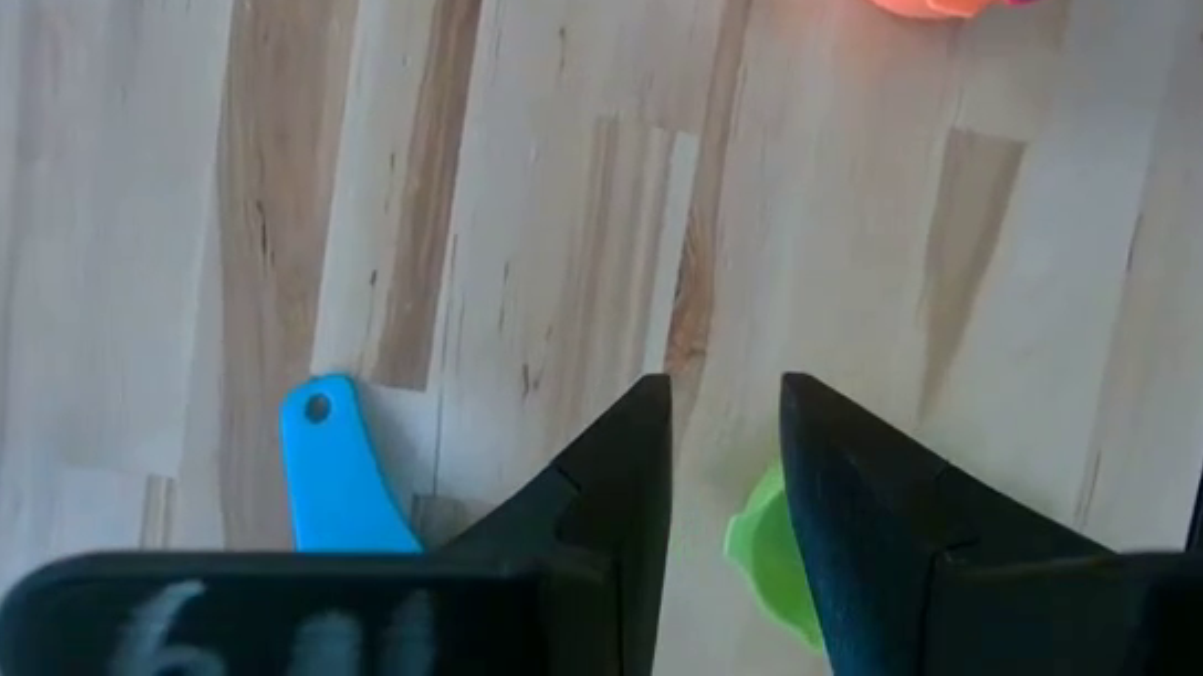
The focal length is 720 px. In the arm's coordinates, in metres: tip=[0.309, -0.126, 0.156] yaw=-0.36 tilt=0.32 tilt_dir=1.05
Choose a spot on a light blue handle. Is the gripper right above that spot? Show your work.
Light blue handle: pixel (339, 478)
Where the gripper would land: (675, 318)
Offset right in the picture ≈ -0.123 m
Offset up in the picture ≈ -0.055 m
Picture right, in the arm's axes = (cos(yaw), sin(yaw)) = (cos(-0.36), sin(-0.36)) = (0.936, -0.352)
Picture up, in the arm's axes = (-sin(yaw), cos(yaw)) = (0.352, 0.936)
Move = offset right * picture right + offset up * picture up = -0.123 * (0.936, -0.352) + (-0.055) * (0.352, 0.936) = (-0.134, -0.008) m
Target = tip + move = (0.309, -0.126) + (-0.134, -0.008) = (0.175, -0.134) m
Distance to move = sqrt((-0.134)^2 + (-0.008)^2) = 0.134 m
Lined up (within 0.02 m)? 0.134 >= 0.02, so no
